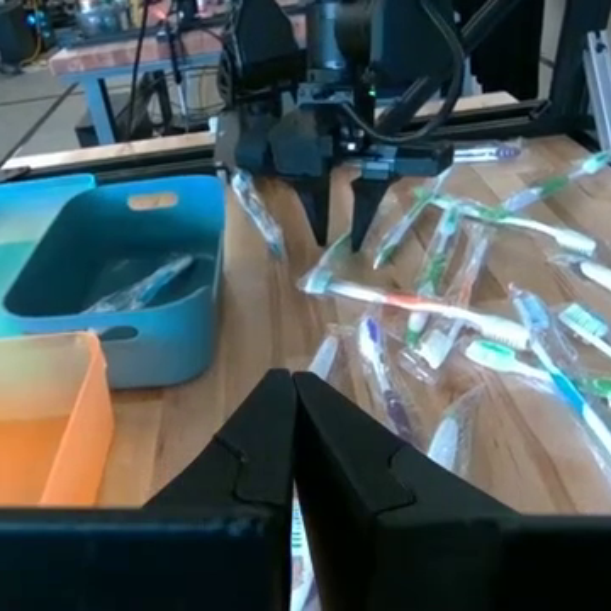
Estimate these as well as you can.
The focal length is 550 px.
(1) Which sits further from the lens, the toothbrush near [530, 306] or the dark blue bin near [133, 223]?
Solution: the dark blue bin
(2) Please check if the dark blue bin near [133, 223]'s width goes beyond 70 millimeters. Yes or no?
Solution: yes
